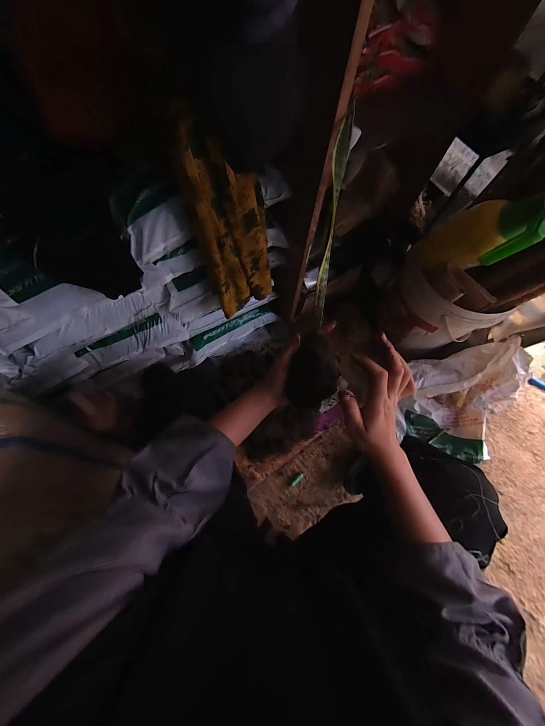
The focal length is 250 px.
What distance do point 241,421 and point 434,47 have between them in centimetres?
76.4

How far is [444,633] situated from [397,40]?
0.91m

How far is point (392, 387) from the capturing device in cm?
29.8

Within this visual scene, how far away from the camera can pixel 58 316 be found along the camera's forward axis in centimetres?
43.6

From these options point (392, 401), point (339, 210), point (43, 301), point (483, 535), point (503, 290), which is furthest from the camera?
point (339, 210)

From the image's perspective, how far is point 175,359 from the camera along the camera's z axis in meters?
0.80

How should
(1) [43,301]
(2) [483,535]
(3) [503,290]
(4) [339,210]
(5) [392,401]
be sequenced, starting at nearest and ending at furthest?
(5) [392,401]
(2) [483,535]
(1) [43,301]
(3) [503,290]
(4) [339,210]

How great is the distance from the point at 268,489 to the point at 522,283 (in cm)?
85.6

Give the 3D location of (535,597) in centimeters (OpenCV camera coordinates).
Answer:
(79.7, 71.4, 76.8)

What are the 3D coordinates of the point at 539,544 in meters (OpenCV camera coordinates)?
(0.847, 0.577, 0.804)

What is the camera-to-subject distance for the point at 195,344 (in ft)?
2.55

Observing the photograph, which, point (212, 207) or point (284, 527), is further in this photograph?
point (284, 527)

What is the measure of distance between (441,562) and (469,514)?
0.09m

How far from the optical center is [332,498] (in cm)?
79.4

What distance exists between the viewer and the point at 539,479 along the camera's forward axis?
2.840 ft

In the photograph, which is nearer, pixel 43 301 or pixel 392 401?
pixel 392 401

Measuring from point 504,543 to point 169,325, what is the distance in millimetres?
1219

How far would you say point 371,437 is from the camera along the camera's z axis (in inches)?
12.07

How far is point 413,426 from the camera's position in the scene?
34.81 inches

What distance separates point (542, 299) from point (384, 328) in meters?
0.44

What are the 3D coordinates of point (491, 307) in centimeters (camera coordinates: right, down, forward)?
(53.9, -13.6, 62.5)

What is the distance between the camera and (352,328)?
907 mm

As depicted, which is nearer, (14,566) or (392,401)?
(392,401)
